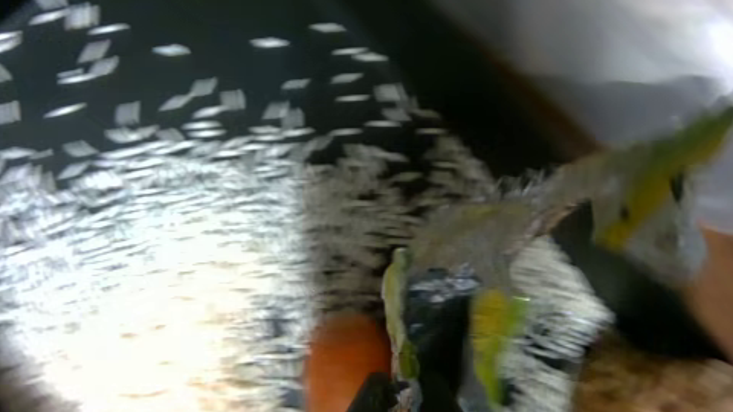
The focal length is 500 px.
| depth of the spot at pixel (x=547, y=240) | 18 centimetres |
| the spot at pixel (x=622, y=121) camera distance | 19 centimetres |
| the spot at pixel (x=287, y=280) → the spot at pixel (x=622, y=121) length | 14 centimetres |
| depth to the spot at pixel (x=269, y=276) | 17 centimetres |
